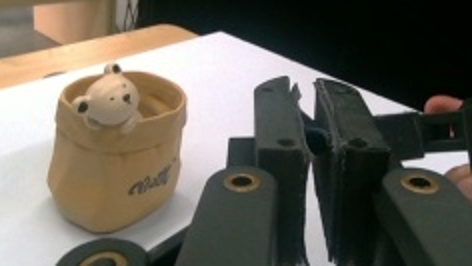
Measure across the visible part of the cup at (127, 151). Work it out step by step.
Real size ≈ 7.5 cm
Edge pixels: (54, 142), (179, 158)
Size in the image = √((179 - 54)² + (158 - 142)²) = 126 px
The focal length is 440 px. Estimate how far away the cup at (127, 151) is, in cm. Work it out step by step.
Distance from the camera = focal length · real size / size in the image = 440 · 7.5 / 126 = 26.2 cm
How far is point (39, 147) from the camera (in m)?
0.330
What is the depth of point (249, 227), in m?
0.064
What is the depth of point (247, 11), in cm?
124.8
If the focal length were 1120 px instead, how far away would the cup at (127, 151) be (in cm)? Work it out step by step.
Distance from the camera = focal length · real size / size in the image = 1120 · 7.5 / 126 = 66.7 cm
